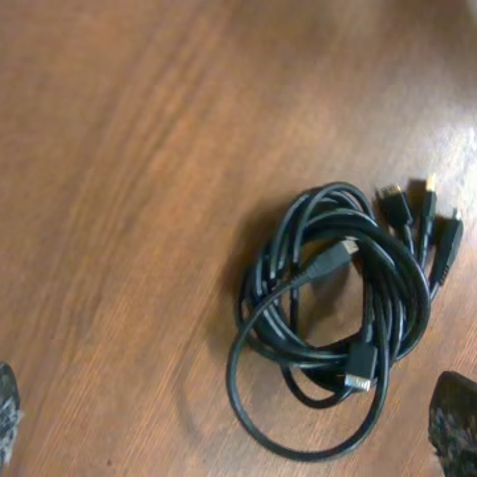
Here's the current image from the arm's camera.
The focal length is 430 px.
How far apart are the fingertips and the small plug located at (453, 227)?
225 millimeters
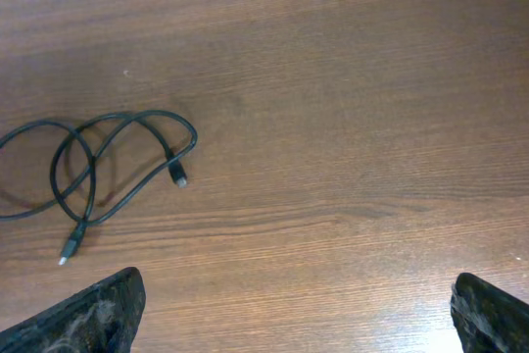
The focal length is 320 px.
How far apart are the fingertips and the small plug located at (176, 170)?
318 millimeters
